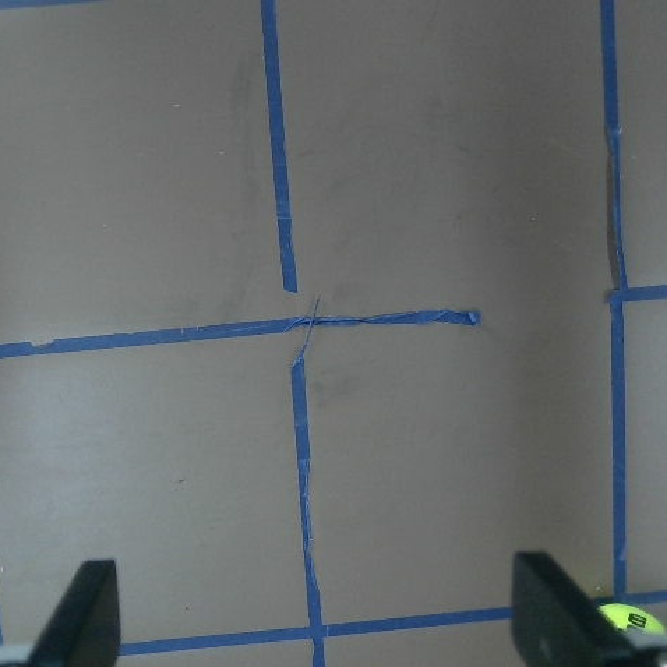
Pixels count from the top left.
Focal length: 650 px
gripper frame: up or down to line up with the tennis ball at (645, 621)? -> down
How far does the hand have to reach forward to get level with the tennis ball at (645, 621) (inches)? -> about 11.2 in
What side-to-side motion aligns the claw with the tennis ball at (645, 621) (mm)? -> right 258 mm
